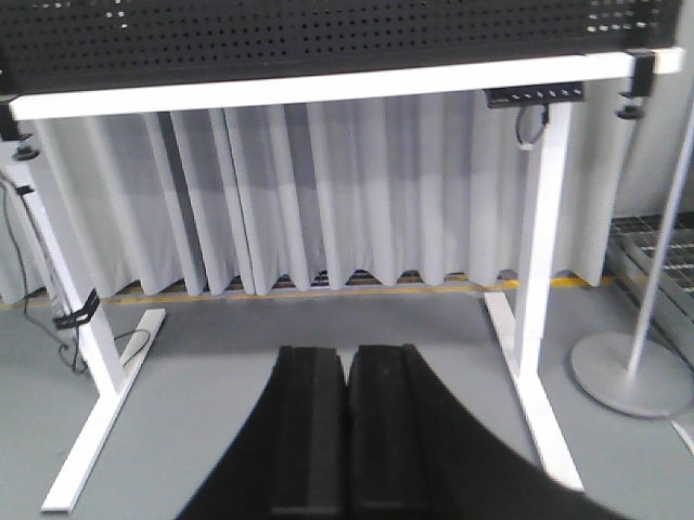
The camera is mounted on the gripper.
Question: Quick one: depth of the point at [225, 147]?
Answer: ~149.2cm.

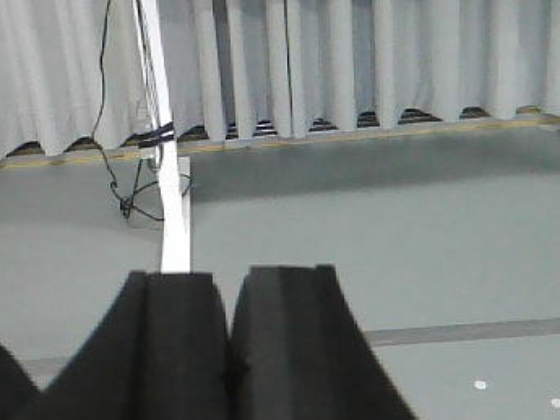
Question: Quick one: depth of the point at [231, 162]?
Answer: ~210.4cm.

